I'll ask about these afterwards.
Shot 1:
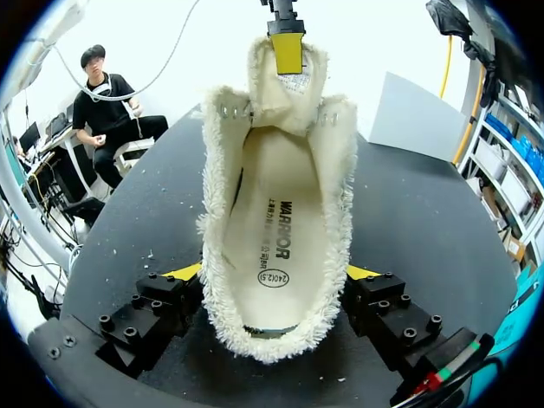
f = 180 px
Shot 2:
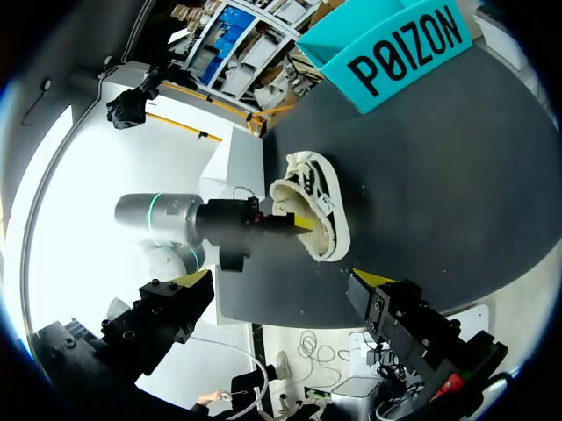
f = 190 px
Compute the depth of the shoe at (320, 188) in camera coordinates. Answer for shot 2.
Roughly 346 millimetres.
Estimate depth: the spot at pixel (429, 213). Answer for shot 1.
Somewhere near 167 millimetres.
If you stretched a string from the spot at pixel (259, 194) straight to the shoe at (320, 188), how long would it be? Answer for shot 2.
Around 285 millimetres.
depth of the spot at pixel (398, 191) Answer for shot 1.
The depth is 193 millimetres.
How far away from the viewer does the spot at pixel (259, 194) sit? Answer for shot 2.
Close to 591 millimetres.
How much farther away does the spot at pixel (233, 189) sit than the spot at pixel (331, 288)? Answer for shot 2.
Depth difference is 215 millimetres.
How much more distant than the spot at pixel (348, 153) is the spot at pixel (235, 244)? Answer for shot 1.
The spot at pixel (235, 244) is 23 millimetres farther back.
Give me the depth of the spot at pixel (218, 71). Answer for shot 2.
1704 millimetres from the camera.
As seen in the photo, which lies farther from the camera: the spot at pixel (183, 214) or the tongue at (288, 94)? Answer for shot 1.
The spot at pixel (183, 214), by depth.
